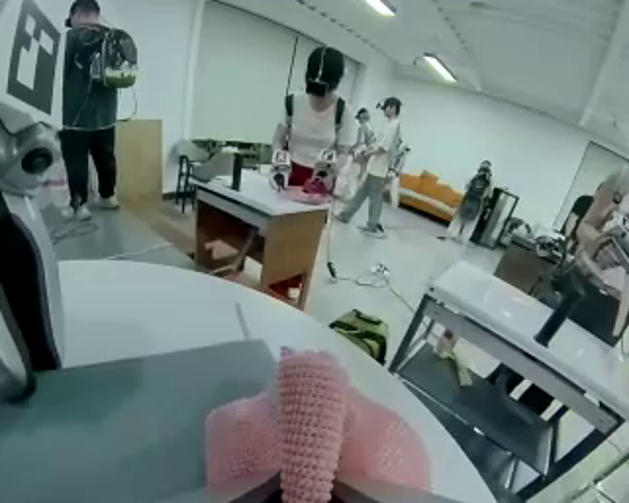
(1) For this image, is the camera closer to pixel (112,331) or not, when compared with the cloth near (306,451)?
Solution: no
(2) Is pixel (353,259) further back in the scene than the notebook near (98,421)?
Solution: yes
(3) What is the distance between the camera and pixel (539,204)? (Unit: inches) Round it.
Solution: 185in
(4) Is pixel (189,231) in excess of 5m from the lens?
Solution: no
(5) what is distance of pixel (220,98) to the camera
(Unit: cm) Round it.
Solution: 384cm
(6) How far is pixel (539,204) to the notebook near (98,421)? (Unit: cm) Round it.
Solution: 625cm
